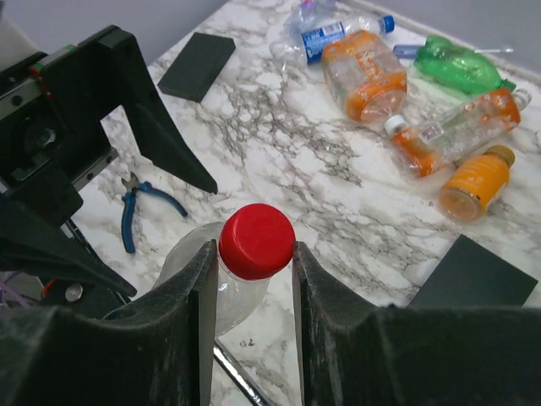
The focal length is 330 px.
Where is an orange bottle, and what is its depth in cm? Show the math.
Position in the image: (365, 75)
Edge pixels: (346, 37), (385, 118)
Span in pixels = √((385 - 346)² + (118 - 37)²) = 90 px
Real span ≈ 15.7 cm
Depth = focal length · real span / span in pixels = 330 · 15.7 / 90 = 57.6 cm
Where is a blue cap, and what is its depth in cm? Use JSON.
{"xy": [387, 20], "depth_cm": 60.1}
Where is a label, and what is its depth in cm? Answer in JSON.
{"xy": [316, 38], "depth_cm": 60.3}
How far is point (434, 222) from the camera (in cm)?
47.7
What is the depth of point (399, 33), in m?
0.644
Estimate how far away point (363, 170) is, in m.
0.533
